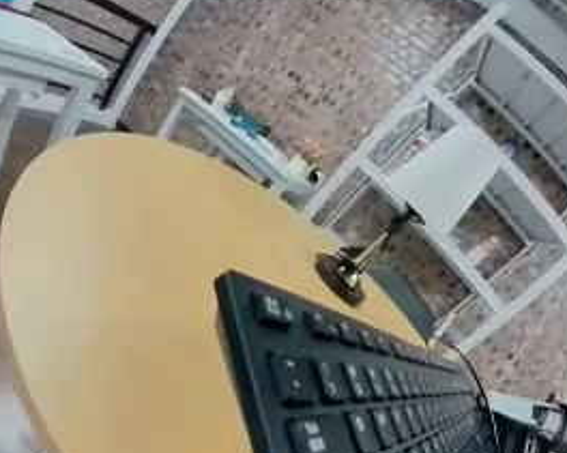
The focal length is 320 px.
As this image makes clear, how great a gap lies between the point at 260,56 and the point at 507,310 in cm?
225.2

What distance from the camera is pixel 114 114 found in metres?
2.785

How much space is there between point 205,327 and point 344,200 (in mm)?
1878

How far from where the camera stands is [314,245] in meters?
0.827

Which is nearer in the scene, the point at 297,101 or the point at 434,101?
the point at 434,101

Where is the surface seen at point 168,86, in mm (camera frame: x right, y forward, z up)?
(-929, 2718, 1215)

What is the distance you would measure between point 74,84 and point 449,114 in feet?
4.488

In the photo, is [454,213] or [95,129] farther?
[95,129]

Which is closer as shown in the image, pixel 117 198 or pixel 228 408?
pixel 228 408

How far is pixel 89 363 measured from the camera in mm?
170

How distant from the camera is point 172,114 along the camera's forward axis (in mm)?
1772

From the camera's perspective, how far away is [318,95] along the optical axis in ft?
7.400

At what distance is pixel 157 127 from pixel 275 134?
43.29 inches

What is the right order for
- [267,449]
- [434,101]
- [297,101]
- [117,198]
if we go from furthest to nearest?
[297,101] → [434,101] → [117,198] → [267,449]

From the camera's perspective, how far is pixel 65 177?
335 millimetres

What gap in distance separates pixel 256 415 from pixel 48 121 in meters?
2.922

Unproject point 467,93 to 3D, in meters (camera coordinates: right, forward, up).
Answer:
(1.091, 1.909, 0.860)

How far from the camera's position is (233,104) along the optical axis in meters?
1.925

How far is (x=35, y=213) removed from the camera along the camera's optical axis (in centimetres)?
25.2

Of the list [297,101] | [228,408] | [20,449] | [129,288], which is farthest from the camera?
[297,101]

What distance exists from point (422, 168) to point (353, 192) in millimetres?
1507

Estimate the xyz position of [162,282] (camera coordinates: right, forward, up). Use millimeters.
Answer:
(-116, 295, -49)

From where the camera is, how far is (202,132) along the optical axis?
69.46 inches
